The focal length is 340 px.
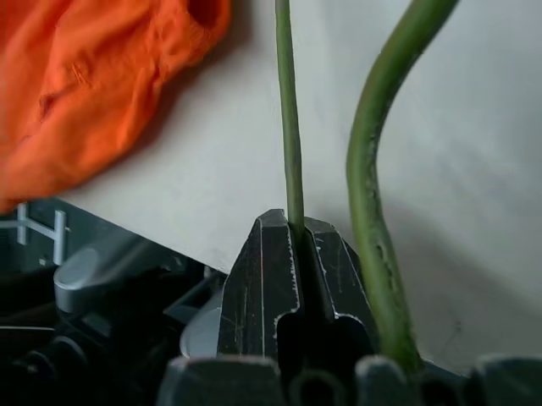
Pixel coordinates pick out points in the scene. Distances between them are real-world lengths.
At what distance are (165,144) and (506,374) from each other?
0.158m

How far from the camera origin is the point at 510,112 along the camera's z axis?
0.097m

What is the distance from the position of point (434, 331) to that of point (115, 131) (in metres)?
0.155

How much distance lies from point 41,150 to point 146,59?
0.084 meters

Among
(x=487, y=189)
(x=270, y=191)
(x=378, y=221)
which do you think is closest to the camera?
(x=378, y=221)

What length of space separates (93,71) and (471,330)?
0.589 feet

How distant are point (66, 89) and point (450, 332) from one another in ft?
0.611

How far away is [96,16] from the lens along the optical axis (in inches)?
5.76

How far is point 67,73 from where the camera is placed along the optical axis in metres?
0.150

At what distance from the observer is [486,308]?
103mm

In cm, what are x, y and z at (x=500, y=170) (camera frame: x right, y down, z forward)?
(7.0, -0.9, 9.9)

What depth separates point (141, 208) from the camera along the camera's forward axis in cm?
18.0

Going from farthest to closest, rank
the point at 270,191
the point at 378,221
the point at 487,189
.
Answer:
the point at 270,191 > the point at 487,189 > the point at 378,221

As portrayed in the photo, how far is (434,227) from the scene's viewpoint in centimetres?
10.9

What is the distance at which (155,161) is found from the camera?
6.81 inches

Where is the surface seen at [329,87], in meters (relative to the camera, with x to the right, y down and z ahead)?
(0.023, -0.042, 0.122)

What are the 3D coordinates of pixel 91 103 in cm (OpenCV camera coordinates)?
(-8.1, -4.5, 15.3)

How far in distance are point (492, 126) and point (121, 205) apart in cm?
17.6

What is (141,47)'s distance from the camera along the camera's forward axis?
0.141 metres

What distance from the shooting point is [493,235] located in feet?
0.331

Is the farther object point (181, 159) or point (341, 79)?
point (181, 159)

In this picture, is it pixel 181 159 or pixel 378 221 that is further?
pixel 181 159

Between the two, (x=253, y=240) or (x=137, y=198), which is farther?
(x=137, y=198)
